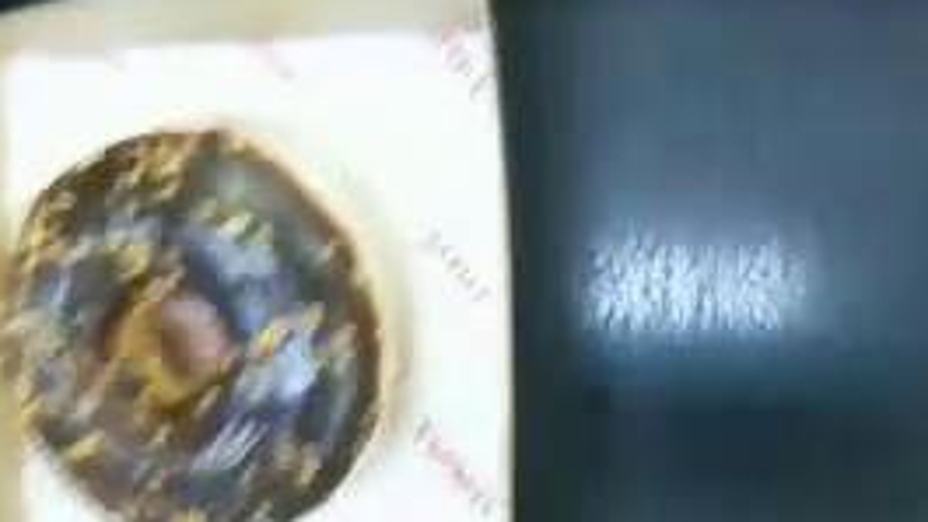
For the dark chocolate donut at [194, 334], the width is 87 mm.
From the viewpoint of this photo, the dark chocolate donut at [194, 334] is 259 mm away.
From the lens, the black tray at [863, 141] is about 228 mm away.
